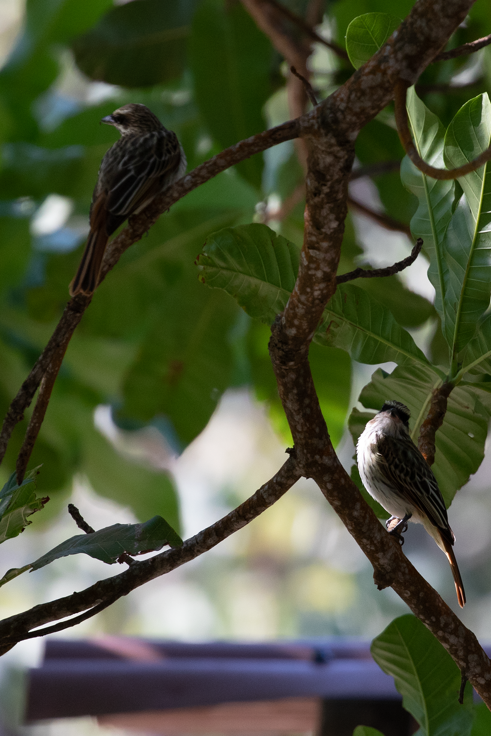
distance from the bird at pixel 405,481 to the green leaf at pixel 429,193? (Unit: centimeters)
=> 23.8 centimeters
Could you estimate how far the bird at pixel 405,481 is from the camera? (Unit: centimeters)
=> 87.0 centimeters
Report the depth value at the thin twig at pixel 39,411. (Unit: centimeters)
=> 81.0 centimeters
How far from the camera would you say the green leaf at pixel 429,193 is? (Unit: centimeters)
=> 86.6 centimeters
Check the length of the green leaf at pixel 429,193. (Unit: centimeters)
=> 19.1 centimeters
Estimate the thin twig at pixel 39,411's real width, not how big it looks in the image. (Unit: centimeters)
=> 0.9 centimeters
